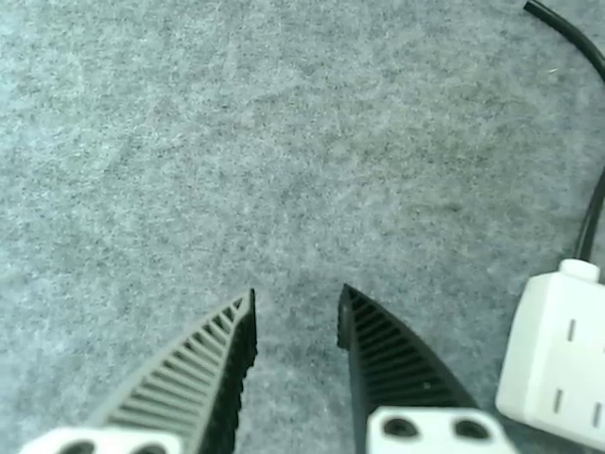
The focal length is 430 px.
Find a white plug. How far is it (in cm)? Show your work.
Location: (551, 390)
Edge pixels: (550, 273), (550, 432)
Apparent size = 432 - 273 = 159 px
Physical size: about 4.8 cm
Depth = focal length * physical size / apparent size = 430 * 4.8 / 159 = 13.0 cm
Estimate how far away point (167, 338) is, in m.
0.16
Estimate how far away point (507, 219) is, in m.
0.16
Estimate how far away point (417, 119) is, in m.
0.17
